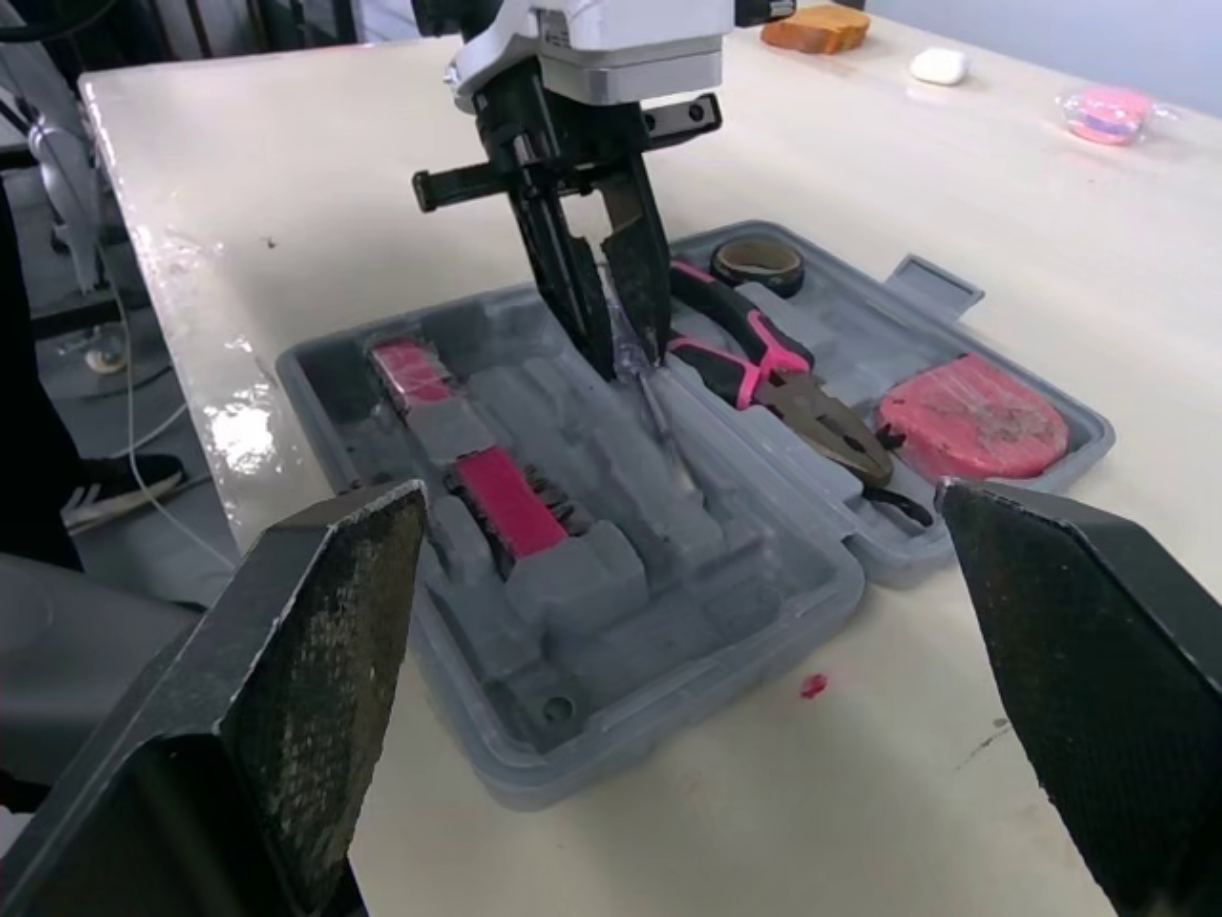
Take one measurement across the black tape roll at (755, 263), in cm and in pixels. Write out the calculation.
Real size ≈ 4.2 cm
Endpoints: (714, 254), (804, 274)
Size in the image = √((804 − 714)² + (274 − 254)²) = 92 px
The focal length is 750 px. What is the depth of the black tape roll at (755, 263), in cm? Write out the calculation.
Distance from the camera = focal length × real size / size in the image = 750 × 4.2 / 92 = 34.2 cm
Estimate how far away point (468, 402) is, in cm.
27.4
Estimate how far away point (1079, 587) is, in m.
0.072
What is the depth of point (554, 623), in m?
0.208
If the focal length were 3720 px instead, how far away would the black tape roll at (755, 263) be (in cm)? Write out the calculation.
Distance from the camera = focal length × real size / size in the image = 3720 × 4.2 / 92 = 169.8 cm
